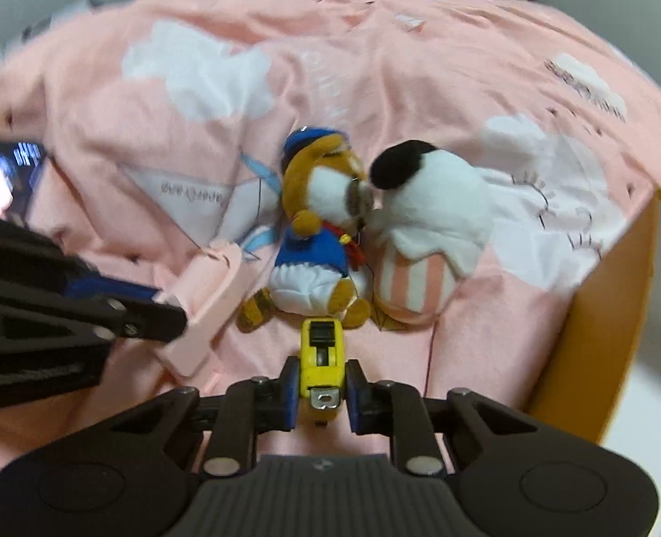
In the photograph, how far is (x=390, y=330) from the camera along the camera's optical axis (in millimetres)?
225

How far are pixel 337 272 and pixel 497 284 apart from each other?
113 mm

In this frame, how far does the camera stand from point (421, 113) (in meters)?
0.28

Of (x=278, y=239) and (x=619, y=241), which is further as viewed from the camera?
(x=278, y=239)

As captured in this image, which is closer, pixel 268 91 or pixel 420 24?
pixel 268 91

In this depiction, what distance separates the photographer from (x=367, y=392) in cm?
10.3

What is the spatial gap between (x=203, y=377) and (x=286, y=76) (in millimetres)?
237

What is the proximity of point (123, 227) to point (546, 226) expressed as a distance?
0.33 metres

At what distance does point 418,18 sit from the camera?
40.4 centimetres

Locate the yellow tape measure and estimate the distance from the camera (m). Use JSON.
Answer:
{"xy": [322, 357], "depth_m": 0.144}

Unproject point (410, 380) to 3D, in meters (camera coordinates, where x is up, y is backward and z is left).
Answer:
(-0.071, -0.208, -0.051)

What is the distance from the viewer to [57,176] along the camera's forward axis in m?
0.15

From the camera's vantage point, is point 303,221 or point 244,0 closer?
point 303,221

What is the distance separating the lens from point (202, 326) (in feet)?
0.60

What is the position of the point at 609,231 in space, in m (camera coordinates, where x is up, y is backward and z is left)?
(0.038, -0.245, -0.262)

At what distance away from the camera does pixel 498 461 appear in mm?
54

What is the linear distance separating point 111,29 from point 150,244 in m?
0.21

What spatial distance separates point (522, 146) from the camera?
0.854 ft
